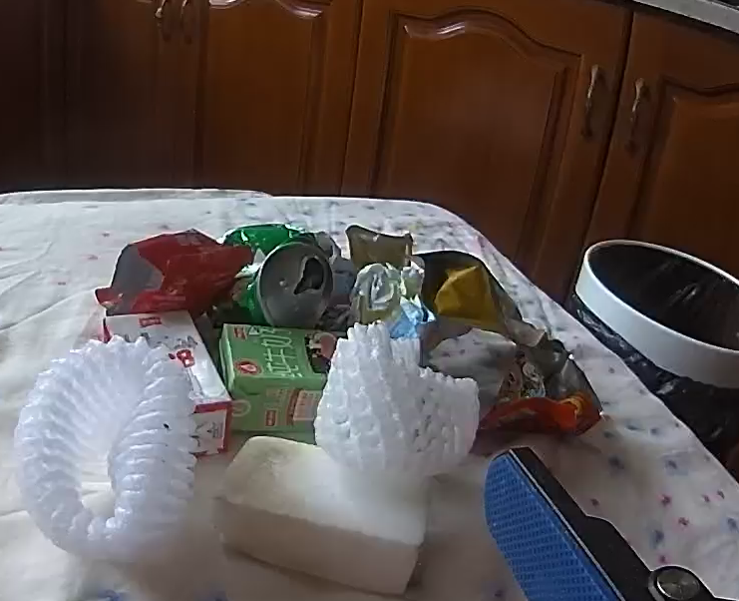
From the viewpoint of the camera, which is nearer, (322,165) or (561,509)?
(561,509)

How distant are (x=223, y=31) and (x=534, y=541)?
1.217 meters

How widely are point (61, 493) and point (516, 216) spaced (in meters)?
0.882

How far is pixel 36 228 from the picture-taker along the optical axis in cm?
43.2

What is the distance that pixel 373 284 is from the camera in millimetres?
332

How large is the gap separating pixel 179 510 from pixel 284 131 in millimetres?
1032

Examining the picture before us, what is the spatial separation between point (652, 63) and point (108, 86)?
121.1cm

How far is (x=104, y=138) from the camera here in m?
1.414

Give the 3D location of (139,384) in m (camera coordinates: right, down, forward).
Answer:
(-0.079, 0.030, 0.202)

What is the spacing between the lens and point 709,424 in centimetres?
40.0

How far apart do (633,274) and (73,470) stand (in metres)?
0.528

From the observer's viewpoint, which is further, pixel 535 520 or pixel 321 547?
pixel 321 547

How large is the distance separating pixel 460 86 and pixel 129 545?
895 mm

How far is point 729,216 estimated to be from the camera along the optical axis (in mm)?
785

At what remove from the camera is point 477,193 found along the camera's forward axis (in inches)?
38.82

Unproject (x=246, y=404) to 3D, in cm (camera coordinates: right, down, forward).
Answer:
(-5.5, 4.8, 27.5)

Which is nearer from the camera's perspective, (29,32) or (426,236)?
(426,236)

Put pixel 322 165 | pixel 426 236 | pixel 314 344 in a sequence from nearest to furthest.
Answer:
pixel 314 344
pixel 426 236
pixel 322 165

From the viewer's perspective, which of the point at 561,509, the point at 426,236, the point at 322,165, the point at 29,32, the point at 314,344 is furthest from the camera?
the point at 29,32

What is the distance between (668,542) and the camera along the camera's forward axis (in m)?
0.267

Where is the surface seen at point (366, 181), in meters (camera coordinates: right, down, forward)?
(-0.002, -0.211, 1.085)

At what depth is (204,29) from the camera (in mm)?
1146

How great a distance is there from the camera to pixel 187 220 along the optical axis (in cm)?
48.9
